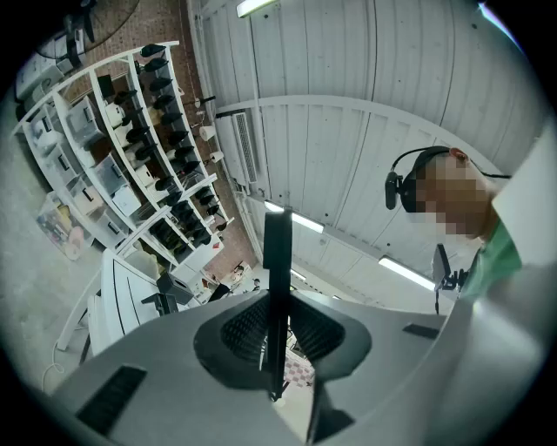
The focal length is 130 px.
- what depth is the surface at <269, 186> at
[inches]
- 112.3in.
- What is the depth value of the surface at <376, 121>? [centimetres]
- 101.2cm.
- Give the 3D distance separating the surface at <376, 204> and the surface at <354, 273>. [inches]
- 79.3in.
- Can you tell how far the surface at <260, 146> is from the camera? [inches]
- 82.2in.
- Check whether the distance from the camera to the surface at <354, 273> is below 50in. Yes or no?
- No.
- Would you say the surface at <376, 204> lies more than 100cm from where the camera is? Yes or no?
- Yes.
